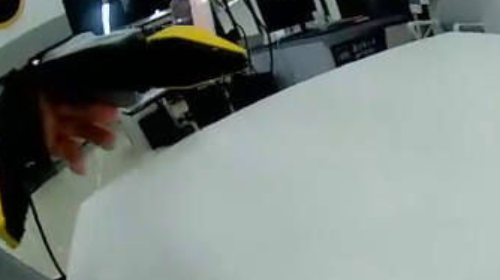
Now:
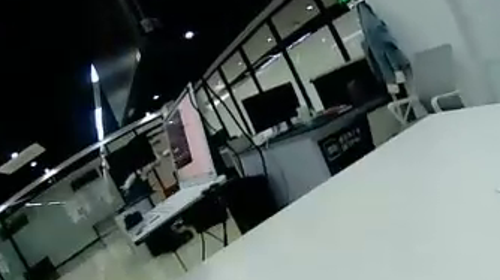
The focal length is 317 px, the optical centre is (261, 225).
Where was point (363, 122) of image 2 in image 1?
[379, 33]
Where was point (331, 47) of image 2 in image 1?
out of view
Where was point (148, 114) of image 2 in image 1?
[158, 11]
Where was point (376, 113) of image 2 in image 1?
[394, 28]
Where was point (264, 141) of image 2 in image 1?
[275, 40]
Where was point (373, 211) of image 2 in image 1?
[378, 95]
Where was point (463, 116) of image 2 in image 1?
[485, 37]
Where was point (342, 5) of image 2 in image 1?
out of view
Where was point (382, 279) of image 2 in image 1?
[379, 149]
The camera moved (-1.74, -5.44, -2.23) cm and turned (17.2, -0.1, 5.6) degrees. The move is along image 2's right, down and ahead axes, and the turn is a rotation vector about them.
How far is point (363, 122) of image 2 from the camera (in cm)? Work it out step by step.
Match in image 1: (379, 33)
Lens distortion: too large to triangulate
Depth by eye ≈ 221.5 cm
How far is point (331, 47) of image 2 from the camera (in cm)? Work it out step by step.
Match in image 1: out of view, so can't triangulate
Depth by eye ≈ 340.6 cm
